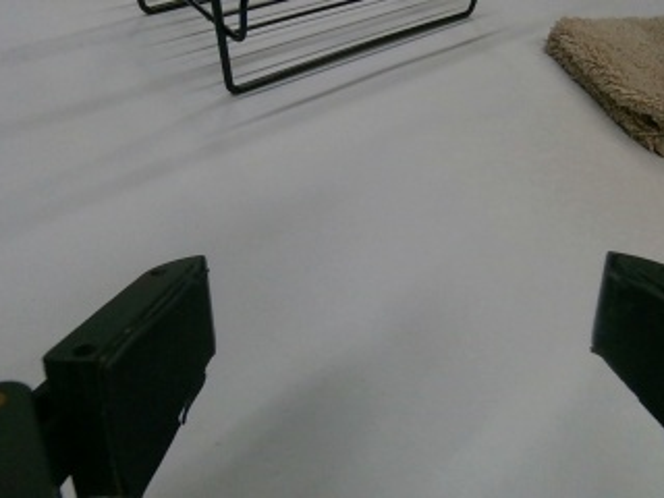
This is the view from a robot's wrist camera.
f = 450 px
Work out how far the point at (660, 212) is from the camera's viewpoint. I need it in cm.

20.4 cm, roughly.

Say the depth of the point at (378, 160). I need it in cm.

Somewhere near 21.7 cm.

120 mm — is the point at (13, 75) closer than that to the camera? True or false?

false

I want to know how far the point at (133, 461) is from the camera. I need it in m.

0.069 m.

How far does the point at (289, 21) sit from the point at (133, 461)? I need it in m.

approx 0.291 m

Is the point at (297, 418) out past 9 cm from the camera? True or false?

true

